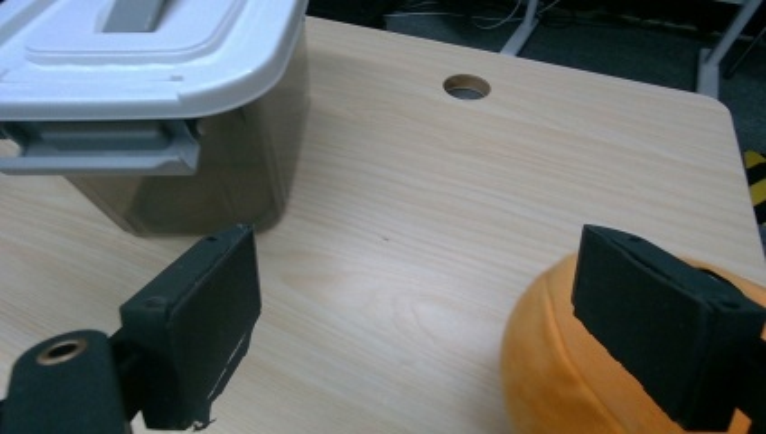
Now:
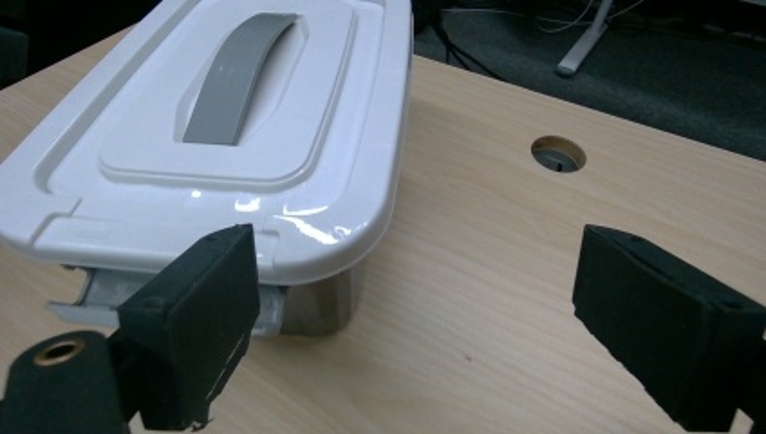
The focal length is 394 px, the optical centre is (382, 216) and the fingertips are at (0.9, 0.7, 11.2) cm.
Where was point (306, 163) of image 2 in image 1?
[210, 39]
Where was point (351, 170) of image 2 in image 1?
[248, 42]
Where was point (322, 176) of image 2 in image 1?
[225, 51]
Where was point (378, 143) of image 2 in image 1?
[271, 23]
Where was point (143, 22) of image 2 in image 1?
out of view
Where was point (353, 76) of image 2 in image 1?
out of view
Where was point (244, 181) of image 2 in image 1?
[155, 53]
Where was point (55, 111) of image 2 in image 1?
out of view
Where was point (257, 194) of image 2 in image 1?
[167, 64]
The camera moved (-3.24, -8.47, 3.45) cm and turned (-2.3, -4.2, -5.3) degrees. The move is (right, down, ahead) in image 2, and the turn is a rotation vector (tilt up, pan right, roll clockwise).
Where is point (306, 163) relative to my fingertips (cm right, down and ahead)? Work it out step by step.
Match in image 1: (210, 39)
Lens distortion: small
With the camera's turn undone = (210, 39) rotated by (2.3, 4.2, 5.3) degrees = (258, 11)
Shift in y = 11 - 163 = -152 px
Pixels from centre = 11 - 216 = -205 px
Depth = (focal length × move down - pixels from centre × move ahead) / shift = (394 × (-8.47) - (-205) × 3.45) / (-152) = (-3337.18 - (-707.25)) / (-152) = -2629.93 / (-152) = 17.3 cm
Right of the camera = (x - centre x) × depth / focal length = (306 - 382) × 17.3 / 394 = -3.3 cm
Down from the camera = (y - centre y) × depth / focal length = (163 - 216) × 17.3 / 394 = -2.3 cm
From the fingertips = (right, down, depth) - fingertips = (-3.3, -2.3, 17.3) - (0.9, 0.7, 11.2) = (-4.2, -3.0, 6.1) cm
Between the fingers? no
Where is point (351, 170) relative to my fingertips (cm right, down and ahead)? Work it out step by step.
Match in image 1: (248, 42)
Lens distortion: small
With the camera's turn undone = (248, 42) rotated by (2.3, 4.2, 5.3) degrees = (294, 16)
Shift in y = 16 - 170 = -154 px
Pixels from centre = 16 - 216 = -200 px
Depth = (focal length × move down - pixels from centre × move ahead) / shift = (394 × (-8.47) - (-200) × 3.45) / (-154) = (-3337.18 - (-690)) / (-154) = -2647.18 / (-154) = 17.2 cm
Right of the camera = (x - centre x) × depth / focal length = (351 - 382) × 17.2 / 394 = -1.4 cm
Down from the camera = (y - centre y) × depth / focal length = (170 - 216) × 17.2 / 394 = -2.0 cm
From the fingertips = (right, down, depth) - fingertips = (-1.4, -2.0, 17.2) - (0.9, 0.7, 11.2) = (-2.3, -2.7, 6.0) cm
Between the fingers? no
